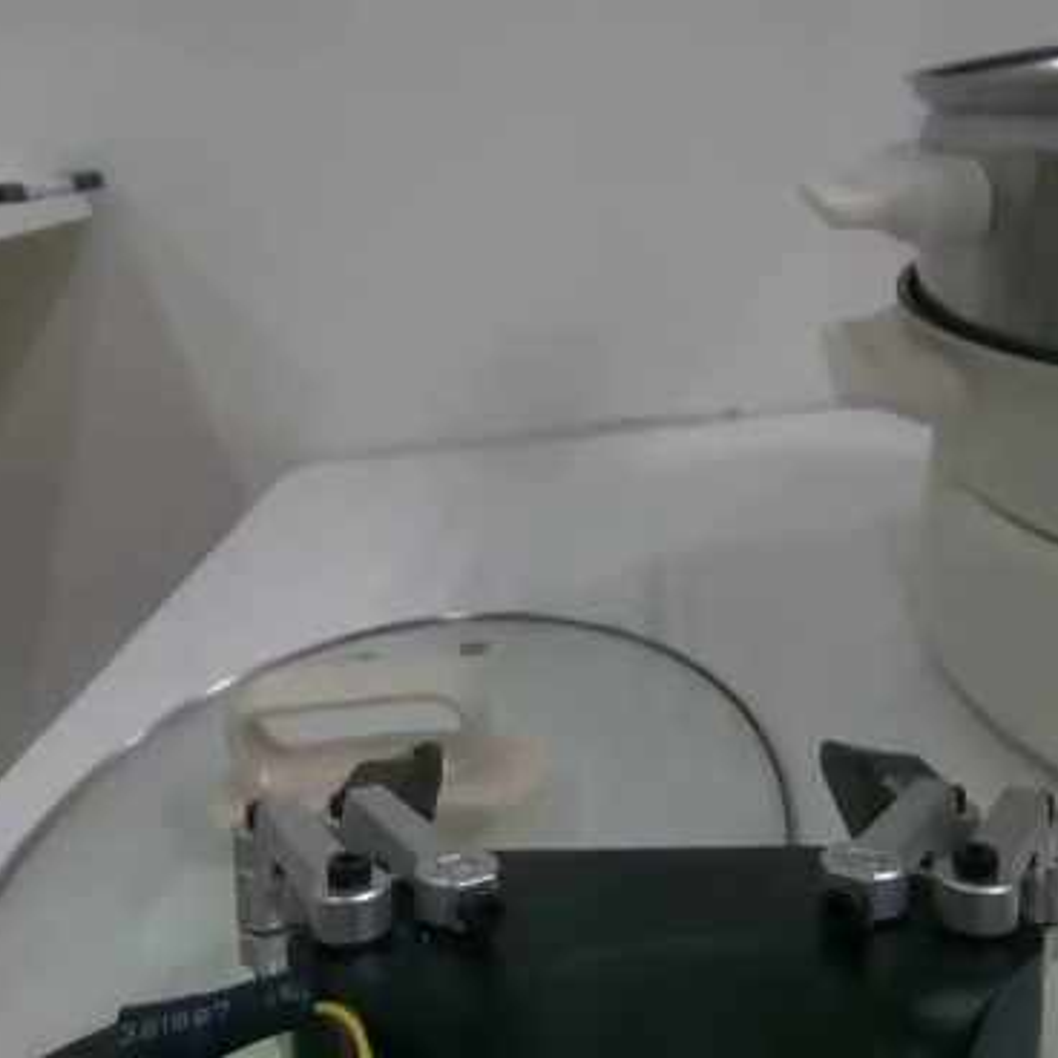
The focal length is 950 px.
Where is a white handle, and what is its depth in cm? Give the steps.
Location: (892, 375)
Edge pixels: (834, 389), (944, 357)
Apparent span = √((944 − 834)² + (389 − 357)²) = 115 px
Actual span ≈ 3.9 cm
Distance from the camera = focal length × actual span / apparent span = 950 × 3.9 / 115 = 32.2 cm
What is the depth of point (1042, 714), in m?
0.31
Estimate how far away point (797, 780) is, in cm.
33.6
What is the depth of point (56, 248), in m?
0.66
